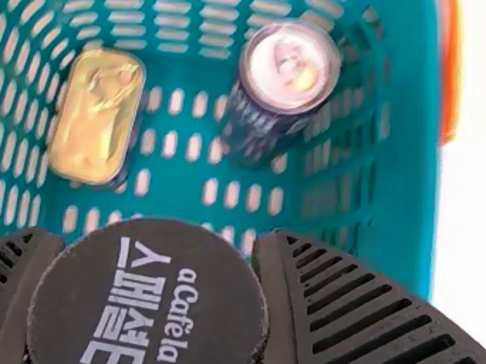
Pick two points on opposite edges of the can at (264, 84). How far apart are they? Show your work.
Actual size ≈ 5.1 cm
Endpoints: (238, 64), (309, 119)
Apparent size = √((309 - 238)² + (119 - 64)²) = 90 px
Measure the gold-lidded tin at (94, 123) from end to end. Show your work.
Actual size ≈ 10.4 cm
Endpoints: (81, 183), (111, 50)
Apparent size = √((111 - 81)² + (183 - 50)²) = 136 px
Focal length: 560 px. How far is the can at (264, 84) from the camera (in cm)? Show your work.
Distance = focal length × actual size / apparent size = 560 × 5.1 / 90 = 31.7 cm
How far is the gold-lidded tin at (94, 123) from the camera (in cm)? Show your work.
Distance = focal length × actual size / apparent size = 560 × 10.4 / 136 = 42.8 cm
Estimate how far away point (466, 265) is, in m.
0.314
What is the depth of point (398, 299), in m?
0.095
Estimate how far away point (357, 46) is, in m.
0.343
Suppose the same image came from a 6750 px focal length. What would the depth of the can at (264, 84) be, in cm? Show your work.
Distance = focal length × actual size / apparent size = 6750 × 5.1 / 90 = 382.5 cm
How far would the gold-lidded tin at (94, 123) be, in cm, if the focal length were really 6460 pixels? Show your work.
Distance = focal length × actual size / apparent size = 6460 × 10.4 / 136 = 494.0 cm
